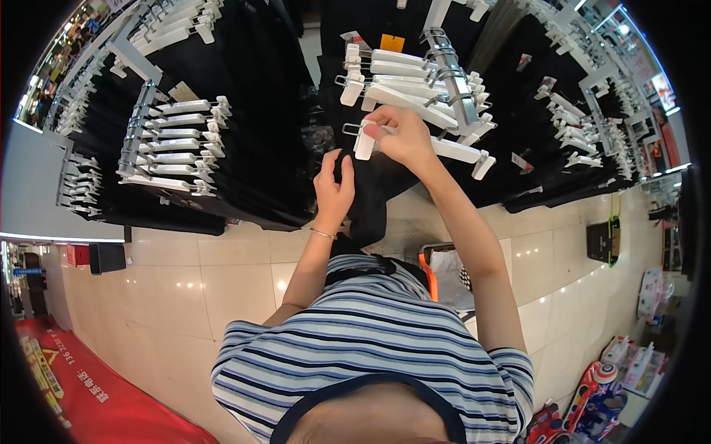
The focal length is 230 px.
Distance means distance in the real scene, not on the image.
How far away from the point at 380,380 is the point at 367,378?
0.012 metres

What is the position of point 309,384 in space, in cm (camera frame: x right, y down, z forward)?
(-3.6, 14.5, 16.4)

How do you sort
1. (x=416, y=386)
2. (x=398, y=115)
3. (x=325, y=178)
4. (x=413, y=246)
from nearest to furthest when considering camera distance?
(x=416, y=386)
(x=398, y=115)
(x=325, y=178)
(x=413, y=246)

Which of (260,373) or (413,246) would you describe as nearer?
(260,373)

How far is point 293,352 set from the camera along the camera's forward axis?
0.198 m

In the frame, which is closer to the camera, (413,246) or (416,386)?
(416,386)

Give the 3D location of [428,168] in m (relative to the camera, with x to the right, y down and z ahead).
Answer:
(0.096, -0.066, 0.264)

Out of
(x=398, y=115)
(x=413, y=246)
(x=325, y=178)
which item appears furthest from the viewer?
(x=413, y=246)

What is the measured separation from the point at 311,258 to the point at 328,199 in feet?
0.359

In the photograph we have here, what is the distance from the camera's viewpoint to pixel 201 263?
58.55 inches

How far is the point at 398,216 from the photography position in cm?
156.1

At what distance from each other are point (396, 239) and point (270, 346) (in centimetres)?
137.5

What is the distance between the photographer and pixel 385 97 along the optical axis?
13.06 inches

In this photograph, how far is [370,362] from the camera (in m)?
0.194

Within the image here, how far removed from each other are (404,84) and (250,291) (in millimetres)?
1577

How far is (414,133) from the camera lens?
25.5 cm

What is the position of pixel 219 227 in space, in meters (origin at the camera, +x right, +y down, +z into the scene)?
(-0.903, 0.037, 1.398)

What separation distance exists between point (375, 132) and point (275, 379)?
314 millimetres

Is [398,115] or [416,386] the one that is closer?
[416,386]

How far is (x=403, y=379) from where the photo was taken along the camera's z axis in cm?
17.2

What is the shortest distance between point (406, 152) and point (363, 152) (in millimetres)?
88

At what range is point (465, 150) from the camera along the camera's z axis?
13.75 inches

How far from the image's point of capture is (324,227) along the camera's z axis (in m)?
0.376
